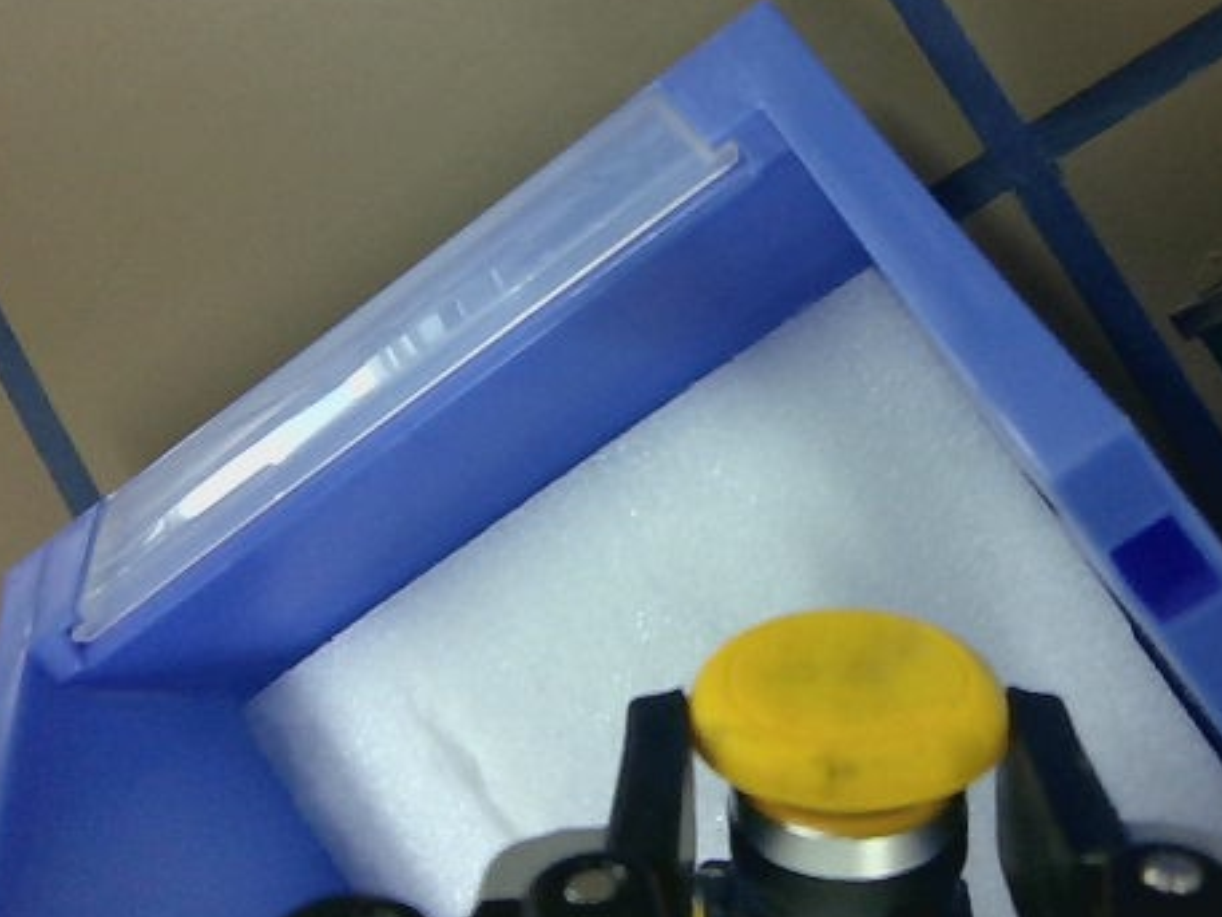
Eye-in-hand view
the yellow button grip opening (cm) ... 3.7
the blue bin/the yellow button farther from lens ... blue bin
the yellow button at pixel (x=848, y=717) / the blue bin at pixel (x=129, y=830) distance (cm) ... 16.0
